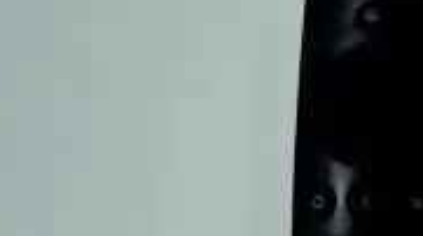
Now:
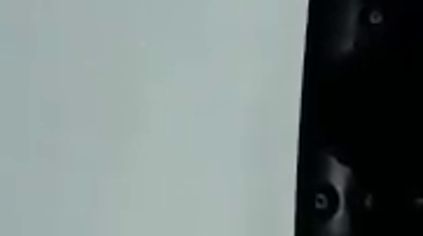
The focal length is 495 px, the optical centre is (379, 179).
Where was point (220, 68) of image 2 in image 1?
out of view
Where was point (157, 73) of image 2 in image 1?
out of view
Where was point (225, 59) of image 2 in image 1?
out of view
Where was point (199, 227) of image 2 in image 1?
out of view
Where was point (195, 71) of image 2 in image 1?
out of view
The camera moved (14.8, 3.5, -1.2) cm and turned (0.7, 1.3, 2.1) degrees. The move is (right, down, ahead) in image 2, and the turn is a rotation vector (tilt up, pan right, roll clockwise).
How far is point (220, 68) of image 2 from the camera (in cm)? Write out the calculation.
In image 1: out of view, so can't triangulate
Depth: about 13.6 cm
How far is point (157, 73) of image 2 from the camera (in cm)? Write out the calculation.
In image 1: out of view, so can't triangulate
Depth: about 13.7 cm
